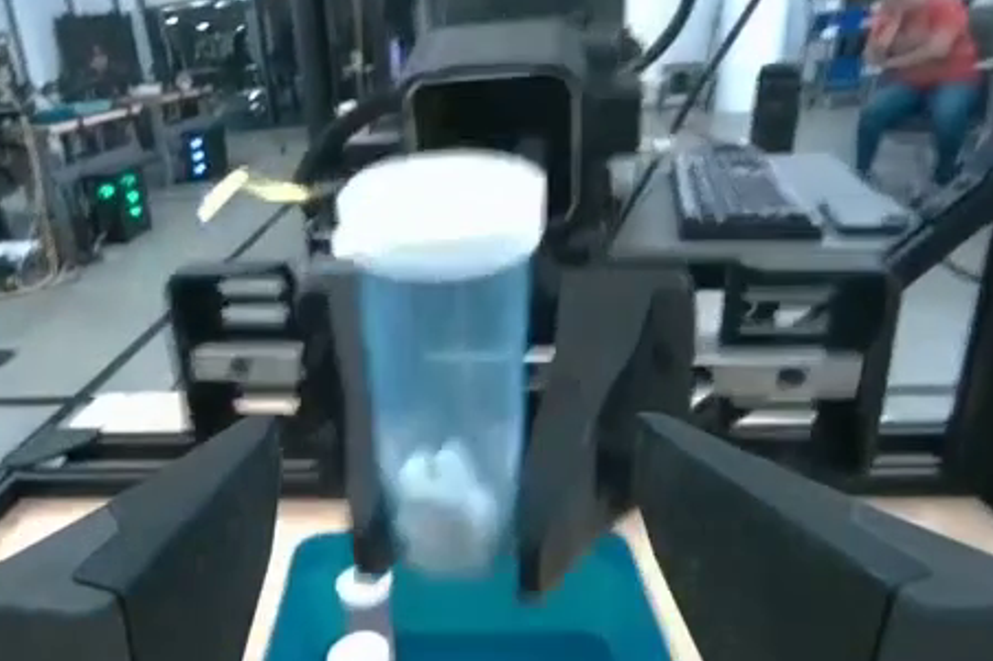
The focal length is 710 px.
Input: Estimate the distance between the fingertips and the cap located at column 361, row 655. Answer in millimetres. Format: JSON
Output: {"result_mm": 259}
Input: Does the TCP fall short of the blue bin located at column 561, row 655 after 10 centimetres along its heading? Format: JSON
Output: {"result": true}
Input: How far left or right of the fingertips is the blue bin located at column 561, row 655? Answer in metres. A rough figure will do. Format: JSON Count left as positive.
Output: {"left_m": -0.08}
